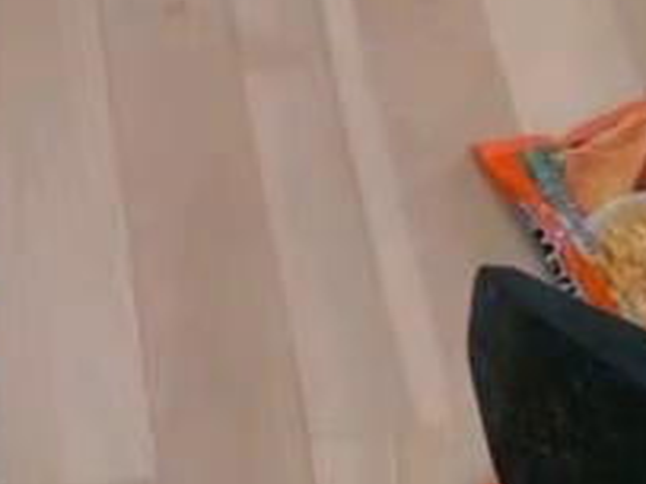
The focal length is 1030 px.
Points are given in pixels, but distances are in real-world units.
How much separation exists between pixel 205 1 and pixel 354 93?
0.06 m

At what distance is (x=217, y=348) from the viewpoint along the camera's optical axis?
1.083 feet

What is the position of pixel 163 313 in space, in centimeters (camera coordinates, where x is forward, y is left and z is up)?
(33.1, 5.1, -2.3)

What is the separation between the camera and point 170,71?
36.4 cm

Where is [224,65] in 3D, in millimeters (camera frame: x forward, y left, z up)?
(368, 36, 63)

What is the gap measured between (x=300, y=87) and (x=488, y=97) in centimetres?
6.6

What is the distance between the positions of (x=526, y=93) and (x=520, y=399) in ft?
0.98

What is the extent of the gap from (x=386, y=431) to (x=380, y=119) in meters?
0.11

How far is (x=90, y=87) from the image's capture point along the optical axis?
1.167 feet

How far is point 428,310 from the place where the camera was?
0.35 metres

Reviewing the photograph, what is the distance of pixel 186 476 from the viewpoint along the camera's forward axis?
314 mm

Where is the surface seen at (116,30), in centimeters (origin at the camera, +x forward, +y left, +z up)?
(36.6, 7.5, 7.7)

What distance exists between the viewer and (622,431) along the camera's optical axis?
0.09m

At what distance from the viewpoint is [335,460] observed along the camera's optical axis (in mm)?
324

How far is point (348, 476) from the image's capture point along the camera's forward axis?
0.32 m

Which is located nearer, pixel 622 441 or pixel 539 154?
pixel 622 441

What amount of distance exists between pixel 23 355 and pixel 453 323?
0.14 meters

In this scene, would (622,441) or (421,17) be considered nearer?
(622,441)

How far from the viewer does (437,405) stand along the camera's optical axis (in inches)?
13.23
